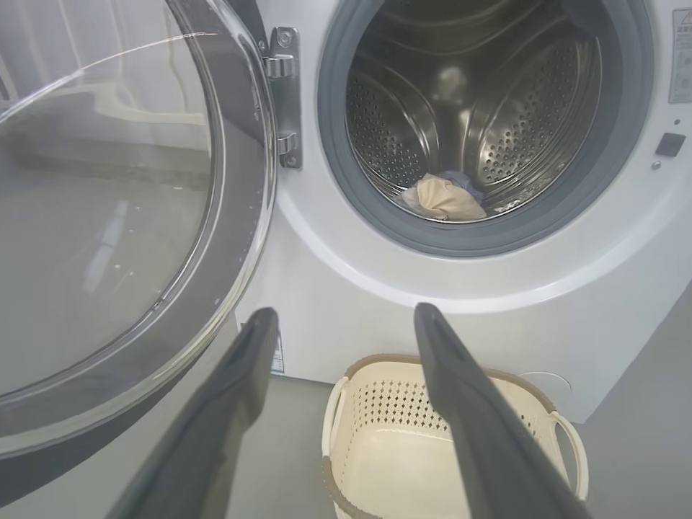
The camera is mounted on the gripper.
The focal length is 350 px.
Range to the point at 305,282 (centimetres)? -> 52.3 centimetres
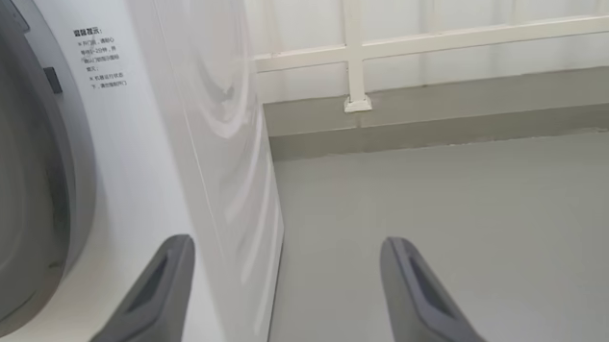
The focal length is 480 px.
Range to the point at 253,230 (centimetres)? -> 67.5 centimetres
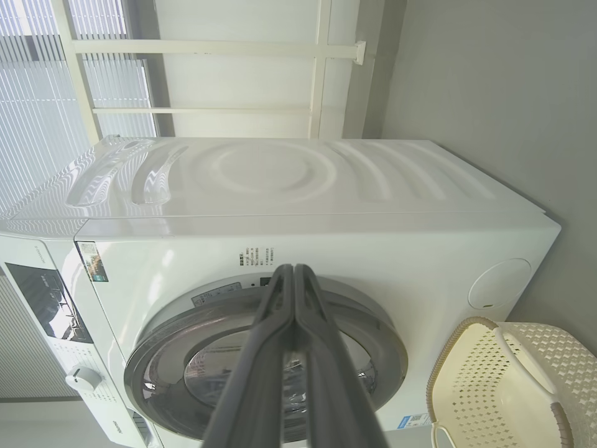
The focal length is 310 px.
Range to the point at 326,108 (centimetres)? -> 134.7 centimetres
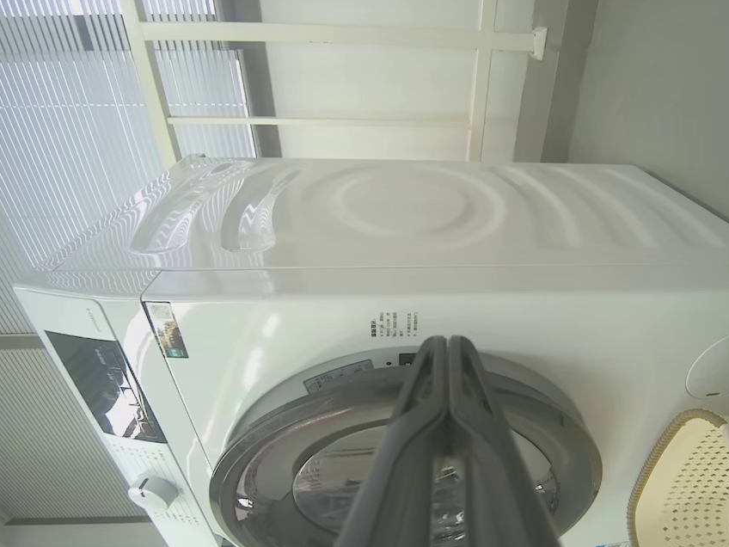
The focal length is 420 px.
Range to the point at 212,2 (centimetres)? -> 120.8 centimetres
